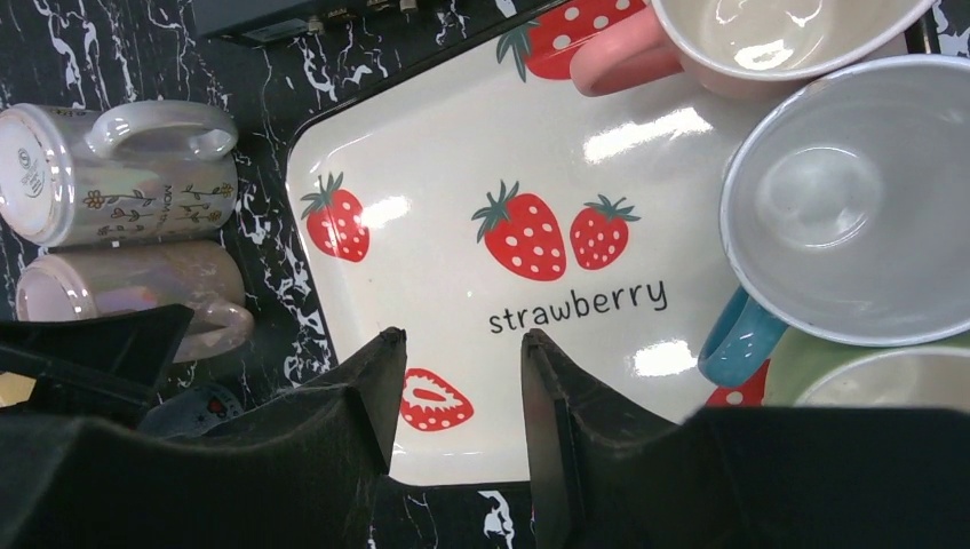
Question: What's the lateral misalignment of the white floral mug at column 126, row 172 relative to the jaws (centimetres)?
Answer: left: 21.5

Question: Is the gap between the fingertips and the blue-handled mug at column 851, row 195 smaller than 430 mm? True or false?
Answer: True

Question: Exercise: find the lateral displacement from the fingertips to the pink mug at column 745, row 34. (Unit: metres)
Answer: right: 0.128

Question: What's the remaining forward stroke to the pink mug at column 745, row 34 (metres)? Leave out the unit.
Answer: 0.146

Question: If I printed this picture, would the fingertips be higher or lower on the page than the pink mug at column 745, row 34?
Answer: Lower

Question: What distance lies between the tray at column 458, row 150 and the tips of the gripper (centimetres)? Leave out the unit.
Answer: 18.0

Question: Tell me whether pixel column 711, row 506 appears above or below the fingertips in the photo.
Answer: Below

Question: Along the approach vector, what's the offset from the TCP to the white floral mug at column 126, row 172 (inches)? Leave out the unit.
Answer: 6.7

